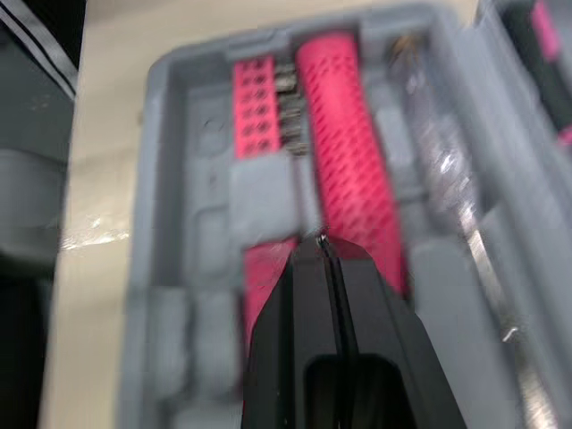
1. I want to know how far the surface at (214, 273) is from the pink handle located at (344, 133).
6.3cm
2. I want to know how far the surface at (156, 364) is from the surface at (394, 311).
7.3cm
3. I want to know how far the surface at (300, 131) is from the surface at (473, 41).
6.9cm
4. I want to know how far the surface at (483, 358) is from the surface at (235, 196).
8.3cm
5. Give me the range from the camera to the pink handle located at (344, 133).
11.5cm
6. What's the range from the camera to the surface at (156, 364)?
10.2cm
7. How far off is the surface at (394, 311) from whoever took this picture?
6.9cm
